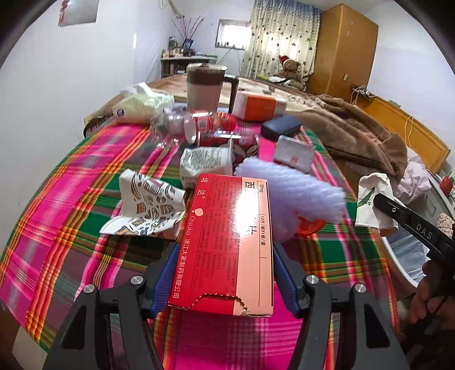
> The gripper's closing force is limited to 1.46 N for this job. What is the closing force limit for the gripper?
The closing force limit is 1.46 N.
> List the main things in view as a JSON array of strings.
["red box-like object", "black gripper", "table", "plaid tablecloth", "crumpled receipt-like paper", "clear plastic bottle", "dark cup", "dark blue case", "brown cloth", "curtain", "wooden cabinet"]
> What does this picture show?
A black gripper holds a red box-like object in front of a cluttered table with a colourful plaid cloth, in a bright room with a curtained window.
> Depth-wise, which is further back, the mug at pixel (205, 88) or the orange box at pixel (256, 107)? Use a full sentence.
Of the mug at pixel (205, 88) and the orange box at pixel (256, 107), the one farther from the camera is the orange box.
